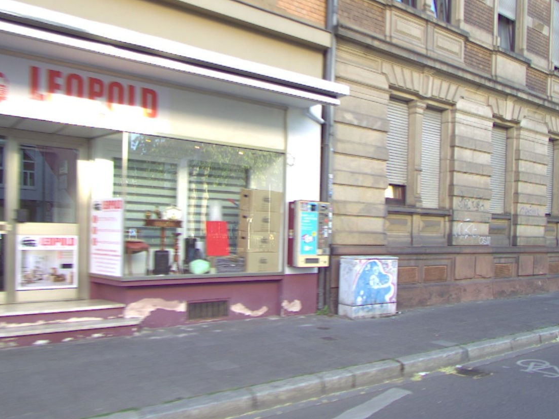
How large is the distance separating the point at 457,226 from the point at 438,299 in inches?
67.7

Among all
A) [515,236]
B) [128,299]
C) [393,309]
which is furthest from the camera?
[515,236]

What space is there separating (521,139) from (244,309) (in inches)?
348

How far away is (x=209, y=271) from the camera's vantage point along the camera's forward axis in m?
7.54

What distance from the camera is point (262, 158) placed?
863cm

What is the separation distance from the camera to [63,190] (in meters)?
8.13

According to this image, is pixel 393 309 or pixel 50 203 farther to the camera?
pixel 393 309

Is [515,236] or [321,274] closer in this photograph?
[321,274]

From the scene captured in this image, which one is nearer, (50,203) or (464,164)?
(50,203)

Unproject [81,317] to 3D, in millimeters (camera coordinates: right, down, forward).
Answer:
(-2546, 1338, 6288)

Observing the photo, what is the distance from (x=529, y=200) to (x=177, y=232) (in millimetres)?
9452

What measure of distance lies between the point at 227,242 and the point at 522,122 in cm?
857

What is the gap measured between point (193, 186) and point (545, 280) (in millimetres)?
9772

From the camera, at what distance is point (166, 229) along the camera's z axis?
7380 mm

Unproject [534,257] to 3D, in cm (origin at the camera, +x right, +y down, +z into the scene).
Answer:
(635, 117, 1307)

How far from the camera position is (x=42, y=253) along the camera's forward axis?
6587 millimetres

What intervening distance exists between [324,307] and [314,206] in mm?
1703

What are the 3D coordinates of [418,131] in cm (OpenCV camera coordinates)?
(278, -150, 1051)

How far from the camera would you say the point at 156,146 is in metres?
7.58

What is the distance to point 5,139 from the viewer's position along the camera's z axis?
6332 mm

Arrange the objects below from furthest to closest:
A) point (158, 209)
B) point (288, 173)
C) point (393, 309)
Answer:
1. point (393, 309)
2. point (288, 173)
3. point (158, 209)

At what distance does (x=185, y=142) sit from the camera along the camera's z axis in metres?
7.46

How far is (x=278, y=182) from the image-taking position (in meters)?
8.32
